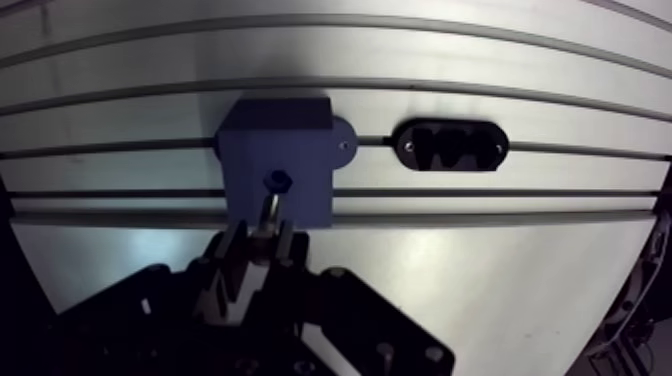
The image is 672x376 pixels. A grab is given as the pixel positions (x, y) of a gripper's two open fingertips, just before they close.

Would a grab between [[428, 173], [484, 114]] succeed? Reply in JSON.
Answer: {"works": false, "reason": "slips"}

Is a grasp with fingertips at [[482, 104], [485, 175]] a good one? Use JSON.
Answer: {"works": true}

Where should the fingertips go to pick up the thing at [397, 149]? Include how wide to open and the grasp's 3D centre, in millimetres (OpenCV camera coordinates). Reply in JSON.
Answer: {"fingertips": [[453, 104], [458, 180]], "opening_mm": 71, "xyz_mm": [105, -46, 310]}

